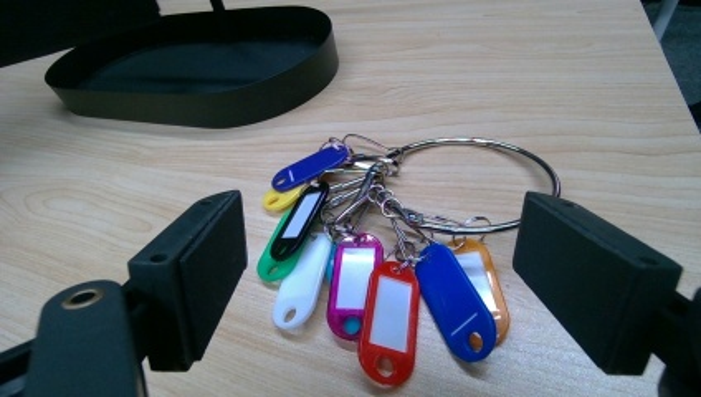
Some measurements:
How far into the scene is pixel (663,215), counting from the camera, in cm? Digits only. 15.5
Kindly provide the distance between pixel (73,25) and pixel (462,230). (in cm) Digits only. 32.1
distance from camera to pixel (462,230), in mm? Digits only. 145
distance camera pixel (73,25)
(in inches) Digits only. 10.7
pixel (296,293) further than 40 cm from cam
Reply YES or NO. NO
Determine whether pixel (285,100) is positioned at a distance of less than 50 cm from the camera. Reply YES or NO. YES
